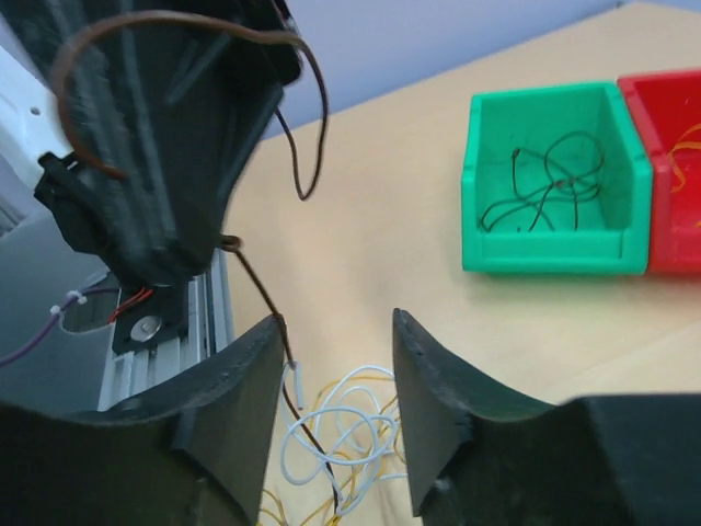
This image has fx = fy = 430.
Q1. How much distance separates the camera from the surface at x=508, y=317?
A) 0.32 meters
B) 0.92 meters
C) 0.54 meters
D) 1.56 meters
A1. A

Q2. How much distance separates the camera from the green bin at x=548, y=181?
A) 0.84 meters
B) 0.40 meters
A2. B

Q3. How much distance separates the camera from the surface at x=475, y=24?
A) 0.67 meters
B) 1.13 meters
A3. A

